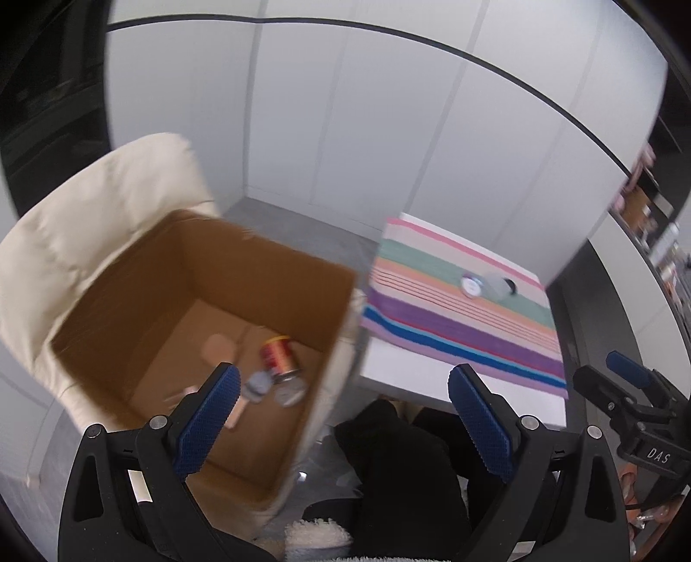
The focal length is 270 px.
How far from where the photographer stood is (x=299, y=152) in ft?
3.75

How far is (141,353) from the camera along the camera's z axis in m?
0.35

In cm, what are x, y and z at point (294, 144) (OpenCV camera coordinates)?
(-23.6, -71.0, 111.8)

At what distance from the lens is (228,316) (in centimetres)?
47.3

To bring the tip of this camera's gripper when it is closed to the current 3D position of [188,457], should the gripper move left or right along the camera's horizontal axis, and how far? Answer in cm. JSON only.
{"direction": "left", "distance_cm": 4.9}

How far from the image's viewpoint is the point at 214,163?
3.363 ft

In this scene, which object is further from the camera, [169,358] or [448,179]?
[448,179]

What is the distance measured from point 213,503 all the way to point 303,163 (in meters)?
1.31

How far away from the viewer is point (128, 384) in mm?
317

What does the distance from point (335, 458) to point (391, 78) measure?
1.37 metres

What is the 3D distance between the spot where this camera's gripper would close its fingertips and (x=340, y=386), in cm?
37.3

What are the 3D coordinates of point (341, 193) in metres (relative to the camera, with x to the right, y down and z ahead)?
(-0.008, -0.486, 1.244)

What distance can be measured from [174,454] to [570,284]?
233.9 cm

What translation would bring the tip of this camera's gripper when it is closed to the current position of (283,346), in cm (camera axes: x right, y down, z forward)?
(-9.4, 5.1, 27.7)

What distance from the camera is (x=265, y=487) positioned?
306mm

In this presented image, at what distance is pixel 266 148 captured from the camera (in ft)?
3.84

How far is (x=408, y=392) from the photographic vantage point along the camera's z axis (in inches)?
16.73

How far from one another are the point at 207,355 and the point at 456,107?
1126 millimetres

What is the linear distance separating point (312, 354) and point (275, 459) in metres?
0.20

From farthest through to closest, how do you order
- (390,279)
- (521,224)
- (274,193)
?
1. (274,193)
2. (521,224)
3. (390,279)

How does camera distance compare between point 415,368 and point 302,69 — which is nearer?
point 415,368

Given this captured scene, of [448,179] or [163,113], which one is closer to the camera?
[163,113]

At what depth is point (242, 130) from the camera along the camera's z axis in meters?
1.08

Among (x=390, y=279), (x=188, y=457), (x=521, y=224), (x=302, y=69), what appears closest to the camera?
(x=188, y=457)

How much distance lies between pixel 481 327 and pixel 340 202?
3.159ft

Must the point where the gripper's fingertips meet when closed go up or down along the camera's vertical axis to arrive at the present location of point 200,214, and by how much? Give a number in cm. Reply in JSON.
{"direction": "up", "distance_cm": 14.4}

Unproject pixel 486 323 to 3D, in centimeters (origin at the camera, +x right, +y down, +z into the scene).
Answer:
(33.8, 7.1, 55.8)
